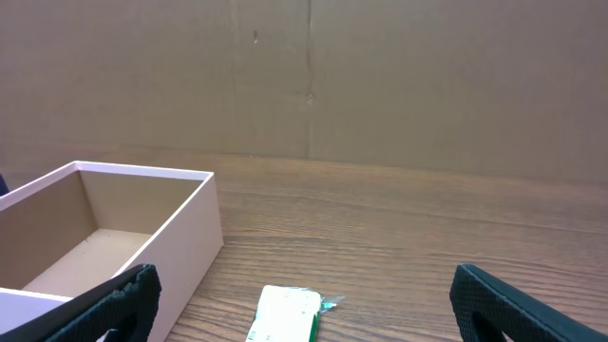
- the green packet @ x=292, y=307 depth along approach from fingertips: 13.1 cm
